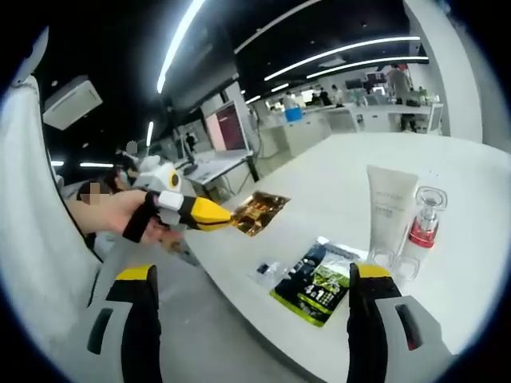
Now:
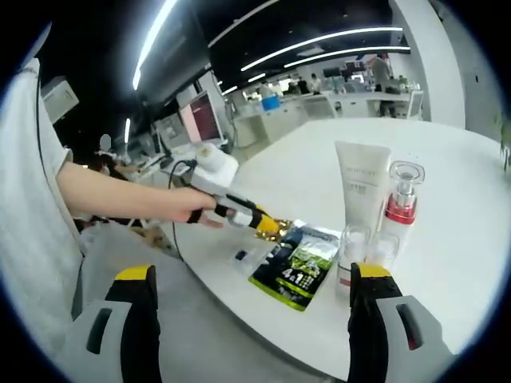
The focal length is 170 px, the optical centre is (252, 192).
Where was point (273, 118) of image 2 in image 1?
[296, 129]
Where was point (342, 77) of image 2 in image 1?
[363, 89]
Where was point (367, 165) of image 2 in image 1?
[396, 191]
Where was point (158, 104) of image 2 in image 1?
[183, 111]
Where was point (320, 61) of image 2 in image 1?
[342, 73]
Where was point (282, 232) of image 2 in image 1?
[305, 248]
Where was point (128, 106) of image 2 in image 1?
[152, 110]
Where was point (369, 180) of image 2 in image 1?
[396, 205]
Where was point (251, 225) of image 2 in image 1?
moved
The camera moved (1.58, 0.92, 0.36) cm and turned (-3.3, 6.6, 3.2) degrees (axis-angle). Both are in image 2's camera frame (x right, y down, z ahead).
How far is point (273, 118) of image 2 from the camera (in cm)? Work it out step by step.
Same point in image 1: (296, 129)
Lens distortion: too large to triangulate
Estimated depth ≈ 275.9 cm
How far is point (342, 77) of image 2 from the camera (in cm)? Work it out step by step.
Same point in image 1: (363, 89)
Lens distortion: too large to triangulate
Estimated depth ≈ 326.6 cm
